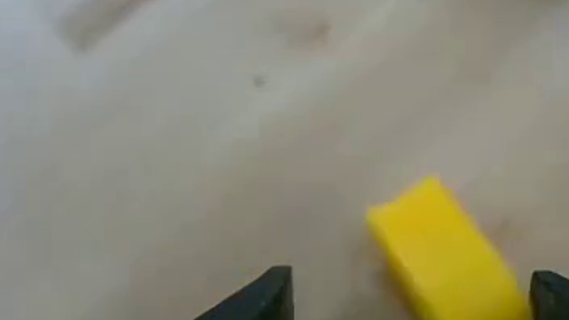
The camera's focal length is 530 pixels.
**Question:** please estimate depth for the small yellow block seen at (448, 272)
Tell me briefly.
**Answer:** It's roughly 0.121 m from the lens.

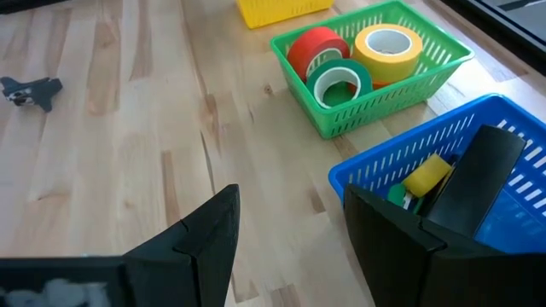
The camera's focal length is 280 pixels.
**Question:** please estimate depth for the dark stapler seen at (473, 174)
Tell me briefly.
**Answer:** It's roughly 0.175 m from the lens.

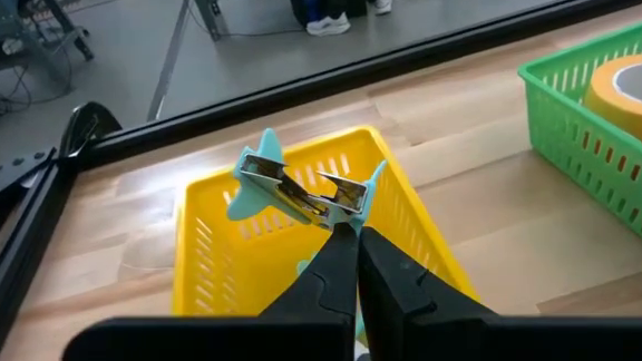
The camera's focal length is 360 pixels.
**Question:** please estimate depth for point (285, 35)
Tell me briefly.
**Answer:** It's roughly 2.479 m from the lens.

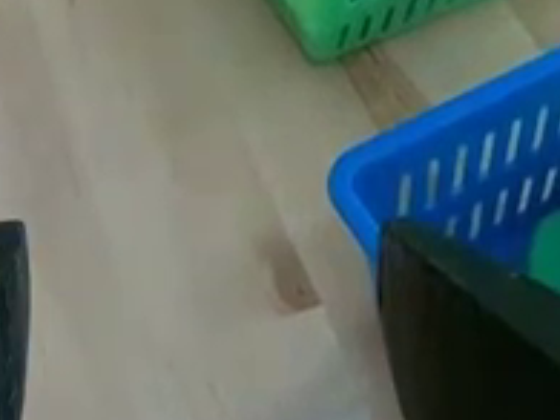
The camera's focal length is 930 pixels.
**Question:** please estimate depth for point (190, 245)
Tell me briefly.
**Answer:** It's roughly 0.242 m from the lens.

